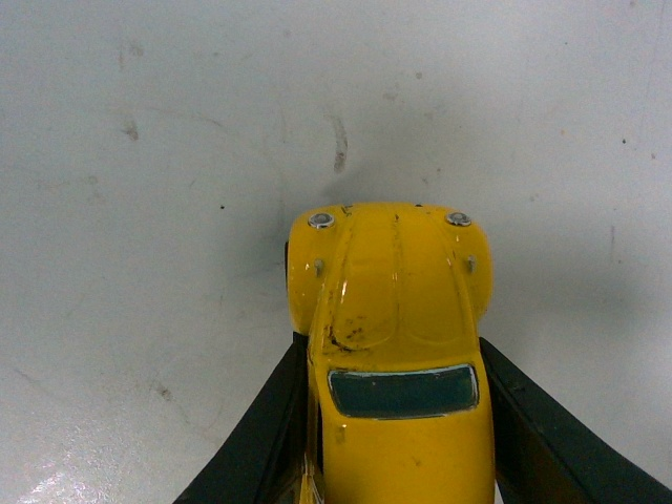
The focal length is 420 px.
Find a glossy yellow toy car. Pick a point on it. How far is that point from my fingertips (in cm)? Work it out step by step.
Where the fingertips would meet: at (369, 351), depth ≈ 10.0 cm
Glossy yellow toy car: at (391, 278), depth ≈ 8.1 cm
Forward = object depth − fingertip depth = 8.1 − 10.0 = -1.9 cm
Right of the fingertips ≈ 0.3 cm
Down from the fingertips ≈ -1.8 cm
Distance = √(forward² + right² + down²) = √((-1.9)² + 0.3² + (-1.8)²) = 2.6 cm
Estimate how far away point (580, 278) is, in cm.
12.2
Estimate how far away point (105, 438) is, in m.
0.10
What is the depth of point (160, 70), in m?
0.10
